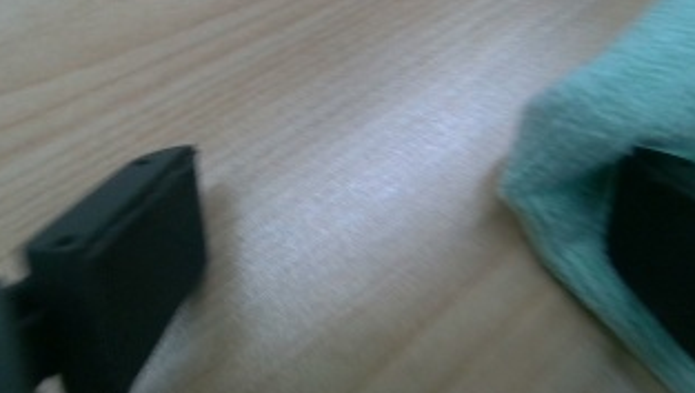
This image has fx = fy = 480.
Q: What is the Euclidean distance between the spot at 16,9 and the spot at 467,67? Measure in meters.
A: approx. 0.111 m
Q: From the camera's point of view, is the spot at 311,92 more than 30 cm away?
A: no
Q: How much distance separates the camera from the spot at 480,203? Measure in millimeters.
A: approx. 104 mm
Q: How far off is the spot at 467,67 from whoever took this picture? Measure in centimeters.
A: approx. 11.4 cm
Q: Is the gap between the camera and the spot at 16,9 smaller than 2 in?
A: no
